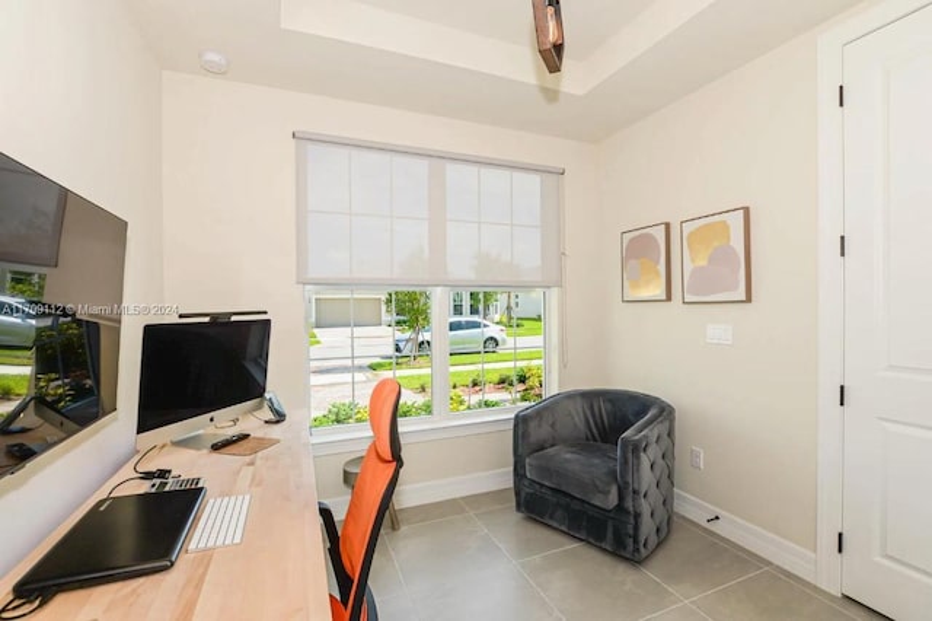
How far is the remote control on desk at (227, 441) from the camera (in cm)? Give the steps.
Edge pixels: (210, 448), (249, 433)
Real size ~ 18.4 cm
Apparent size = sqrt((249 - 210)**2 + (448 - 433)**2) = 42 px
Focal length ~ 440 px
Distance = focal length * real size / apparent size = 440 * 18.4 / 42 = 192.8 cm
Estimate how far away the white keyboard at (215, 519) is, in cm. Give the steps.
Edge pixels: (187, 551), (250, 495)
Real size ~ 23.1 cm
Apparent size = sqrt((250 - 187)**2 + (551 - 495)**2) = 84 px
Distance = focal length * real size / apparent size = 440 * 23.1 / 84 = 121.0 cm
